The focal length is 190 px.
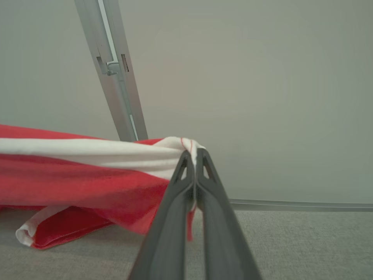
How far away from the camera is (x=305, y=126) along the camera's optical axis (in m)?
0.416

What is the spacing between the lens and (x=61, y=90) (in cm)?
43.4

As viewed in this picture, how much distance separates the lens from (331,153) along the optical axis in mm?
441

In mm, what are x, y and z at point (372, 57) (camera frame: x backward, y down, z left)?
(-327, -148, -334)

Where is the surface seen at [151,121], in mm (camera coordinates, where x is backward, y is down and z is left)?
(-465, -43, 83)

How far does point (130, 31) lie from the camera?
1.179 feet

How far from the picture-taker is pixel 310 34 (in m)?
0.324

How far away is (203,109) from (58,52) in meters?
0.323

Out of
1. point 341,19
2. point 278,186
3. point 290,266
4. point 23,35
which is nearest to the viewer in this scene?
point 290,266

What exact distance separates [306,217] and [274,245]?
2.61 inches

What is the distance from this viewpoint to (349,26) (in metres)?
0.308

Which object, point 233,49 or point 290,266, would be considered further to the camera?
point 233,49

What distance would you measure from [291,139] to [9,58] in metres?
0.652

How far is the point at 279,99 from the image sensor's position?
1.287ft

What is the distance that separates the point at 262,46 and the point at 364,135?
0.997ft

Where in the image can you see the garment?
(56,175)

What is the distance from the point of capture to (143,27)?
353 mm

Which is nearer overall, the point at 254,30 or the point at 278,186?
the point at 254,30
